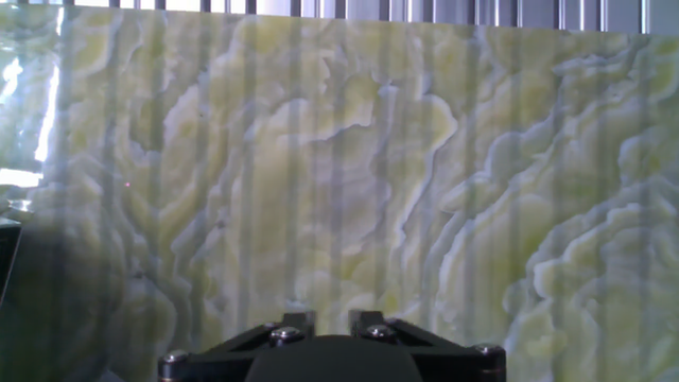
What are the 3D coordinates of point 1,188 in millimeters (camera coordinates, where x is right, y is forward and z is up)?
(-289, 408, -1)

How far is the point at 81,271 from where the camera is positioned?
0.41 meters

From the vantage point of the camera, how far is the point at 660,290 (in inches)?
16.84

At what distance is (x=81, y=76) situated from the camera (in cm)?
41.5

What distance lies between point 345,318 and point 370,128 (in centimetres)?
16.7

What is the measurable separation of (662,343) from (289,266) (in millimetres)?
338

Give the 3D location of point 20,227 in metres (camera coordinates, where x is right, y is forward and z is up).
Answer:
(-0.253, 0.378, -0.032)

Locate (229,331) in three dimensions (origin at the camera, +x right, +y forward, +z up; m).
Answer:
(-0.097, 0.412, -0.124)

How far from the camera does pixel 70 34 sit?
416 mm

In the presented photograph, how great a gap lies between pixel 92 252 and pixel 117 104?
0.419ft

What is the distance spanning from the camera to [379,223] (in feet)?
1.38

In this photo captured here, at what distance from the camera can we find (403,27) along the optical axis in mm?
428

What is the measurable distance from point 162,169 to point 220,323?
14.1 centimetres

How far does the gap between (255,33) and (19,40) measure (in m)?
0.20

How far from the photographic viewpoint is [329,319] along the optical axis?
1.363 feet

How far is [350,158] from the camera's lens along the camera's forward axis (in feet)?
1.38

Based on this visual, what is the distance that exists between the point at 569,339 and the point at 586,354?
21 millimetres

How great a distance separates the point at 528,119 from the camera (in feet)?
1.41
